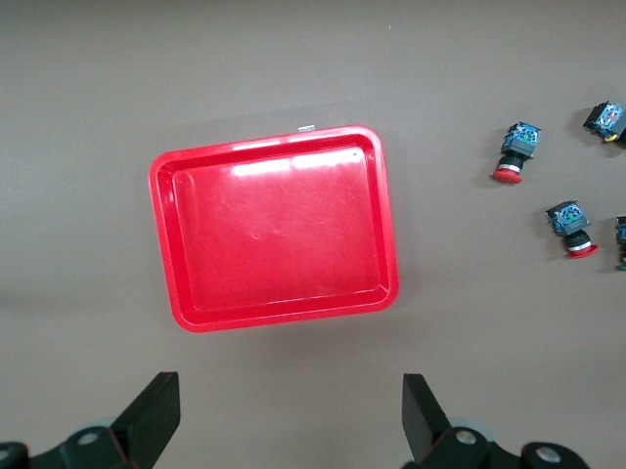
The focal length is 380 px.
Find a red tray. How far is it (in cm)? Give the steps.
Position in the image: (167, 245)
Edge pixels: (160, 246), (391, 214)
Size in pixels = sqrt((391 - 160)**2 + (246 - 214)**2) = 233 px
Physical size ~ 33.1 cm
Distance from the camera = focal length * physical size / size in pixels = 380 * 33.1 / 233 = 54.0 cm
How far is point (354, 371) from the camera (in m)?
0.582
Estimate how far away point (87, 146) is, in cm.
55.9
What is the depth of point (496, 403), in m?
0.579
